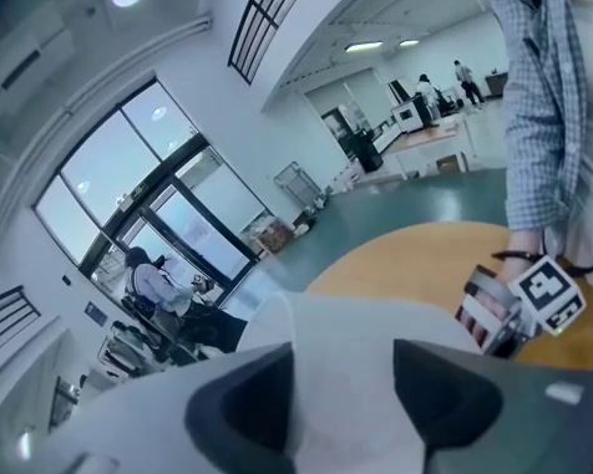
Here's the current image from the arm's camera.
does the point at x=394, y=249 sit closer to the lens than the point at x=415, y=143 does
a: Yes
b: No
Answer:
a
What's the distance to the point at x=221, y=182 from the camera position?
a: 39.2 feet
b: 11.8 feet
c: 71.3 feet
d: 21.5 feet
Answer:
b
Depth-wise, the point at x=472, y=210 or the point at x=197, y=244: which comes first?
a: the point at x=472, y=210
b: the point at x=197, y=244
Answer:
a
Please tell me the depth of the point at x=185, y=246 as seen from the camera.
a: 11.3 feet
b: 6.3 feet
c: 20.2 feet
d: 36.1 feet
Answer:
a
Distance from the point at x=415, y=143 to the point at x=289, y=86?
a: 9.7 feet
b: 5.1 feet
c: 18.7 feet
Answer:
a
Estimate the camera's range to the point at x=289, y=86.
a: 2.8 feet
b: 11.5 feet
c: 7.1 feet
d: 4.4 feet
Answer:
b
Find the distance between the point at x=472, y=210 and the point at x=197, y=244.
a: 7.8 feet
b: 13.8 feet
c: 4.4 feet
d: 24.7 feet
Answer:
b
